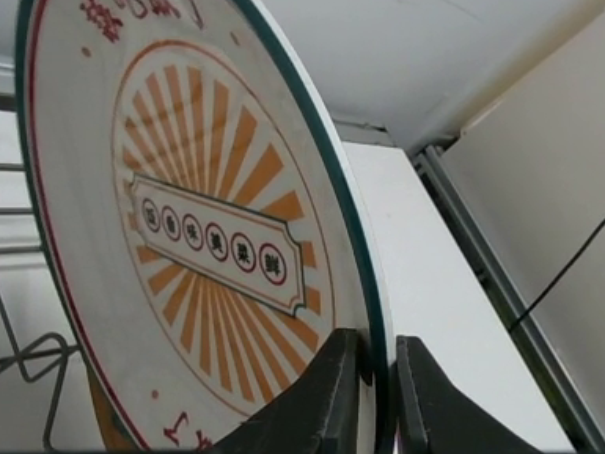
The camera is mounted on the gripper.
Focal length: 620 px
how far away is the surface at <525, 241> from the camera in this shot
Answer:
86.3 cm
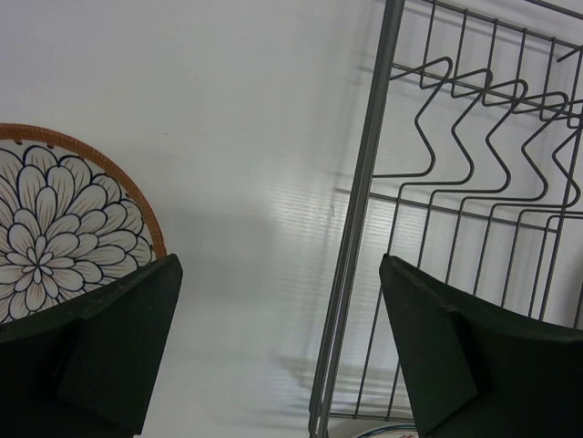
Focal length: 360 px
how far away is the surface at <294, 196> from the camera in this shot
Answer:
30.9 cm
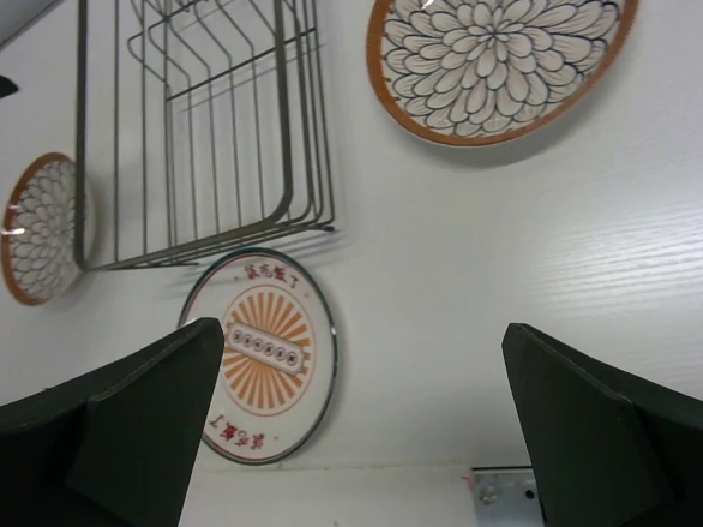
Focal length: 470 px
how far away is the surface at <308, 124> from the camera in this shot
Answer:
45.6 cm
